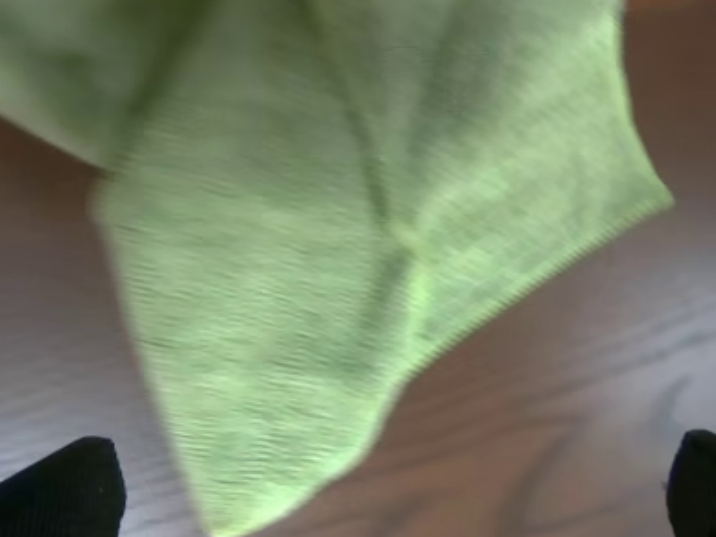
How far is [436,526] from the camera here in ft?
0.813

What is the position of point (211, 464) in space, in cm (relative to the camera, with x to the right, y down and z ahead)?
(-4.5, 6.0, 18.6)

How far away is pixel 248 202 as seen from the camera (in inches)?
6.59

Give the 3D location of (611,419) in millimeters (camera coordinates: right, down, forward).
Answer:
(121, 72, 281)

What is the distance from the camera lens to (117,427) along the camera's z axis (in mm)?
190

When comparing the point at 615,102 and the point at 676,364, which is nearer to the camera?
the point at 615,102

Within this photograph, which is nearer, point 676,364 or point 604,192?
point 604,192

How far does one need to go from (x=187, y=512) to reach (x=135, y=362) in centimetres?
5.5

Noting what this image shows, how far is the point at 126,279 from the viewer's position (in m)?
0.166

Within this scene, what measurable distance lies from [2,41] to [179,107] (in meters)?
0.050

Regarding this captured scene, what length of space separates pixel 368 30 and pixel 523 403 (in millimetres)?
166

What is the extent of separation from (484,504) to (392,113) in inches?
6.75

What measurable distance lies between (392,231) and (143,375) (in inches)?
3.53

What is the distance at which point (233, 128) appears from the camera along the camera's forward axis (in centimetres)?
16.4

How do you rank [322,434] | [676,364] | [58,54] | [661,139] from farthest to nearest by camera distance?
[676,364] → [661,139] → [322,434] → [58,54]

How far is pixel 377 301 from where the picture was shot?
182mm

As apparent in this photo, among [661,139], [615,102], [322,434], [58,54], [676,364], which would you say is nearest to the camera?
[58,54]

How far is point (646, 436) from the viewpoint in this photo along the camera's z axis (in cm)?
29.3

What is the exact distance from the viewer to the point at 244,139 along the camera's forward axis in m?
0.165

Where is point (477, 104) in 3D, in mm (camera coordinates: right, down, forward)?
(40, -55, 196)

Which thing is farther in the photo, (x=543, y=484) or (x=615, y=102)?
(x=543, y=484)

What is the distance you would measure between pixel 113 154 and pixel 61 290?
4.2 centimetres

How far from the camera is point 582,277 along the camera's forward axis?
10.16 inches
